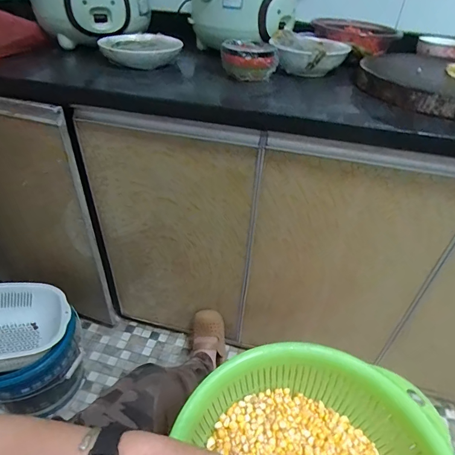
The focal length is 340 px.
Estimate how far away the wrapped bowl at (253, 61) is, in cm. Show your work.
Opposite edges: (221, 61), (278, 61)
True span ≈ 12.0 cm
Apparent span = 278 - 221 = 57 px
Distance from the camera = focal length · true span / apparent span = 340 · 12.0 / 57 = 71.6 cm
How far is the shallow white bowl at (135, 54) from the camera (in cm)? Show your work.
Opposite edges: (98, 46), (183, 46)
True span ≈ 20.2 cm
Apparent span = 183 - 98 = 85 px
Distance from the camera = focal length · true span / apparent span = 340 · 20.2 / 85 = 80.8 cm
